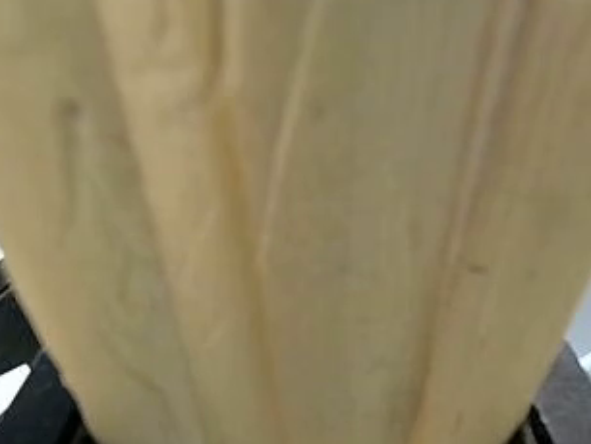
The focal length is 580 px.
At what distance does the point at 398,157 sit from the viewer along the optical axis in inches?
1.70

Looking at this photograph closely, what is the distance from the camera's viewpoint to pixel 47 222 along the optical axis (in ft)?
0.16

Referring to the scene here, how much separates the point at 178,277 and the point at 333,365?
0.63 inches

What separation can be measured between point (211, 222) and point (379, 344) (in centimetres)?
1.8

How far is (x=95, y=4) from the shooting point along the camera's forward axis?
4.2 centimetres

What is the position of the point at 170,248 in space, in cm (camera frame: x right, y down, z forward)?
(-1.0, 0.2, 4.8)

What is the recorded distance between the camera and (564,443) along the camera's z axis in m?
0.06

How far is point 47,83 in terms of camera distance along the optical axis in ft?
0.15

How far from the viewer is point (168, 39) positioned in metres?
0.04

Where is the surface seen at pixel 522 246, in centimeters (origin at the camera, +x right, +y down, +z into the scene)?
(1.8, 0.2, 4.7)

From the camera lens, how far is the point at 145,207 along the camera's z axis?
0.153 ft

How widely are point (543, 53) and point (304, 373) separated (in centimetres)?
3.2

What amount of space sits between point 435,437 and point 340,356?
1.5 centimetres

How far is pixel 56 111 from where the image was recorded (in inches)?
1.79

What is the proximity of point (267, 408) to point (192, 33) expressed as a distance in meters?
0.03

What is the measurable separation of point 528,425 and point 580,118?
3.2 cm

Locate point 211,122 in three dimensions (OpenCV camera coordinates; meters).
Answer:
(-0.006, -0.007, 0.044)

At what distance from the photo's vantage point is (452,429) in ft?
0.19
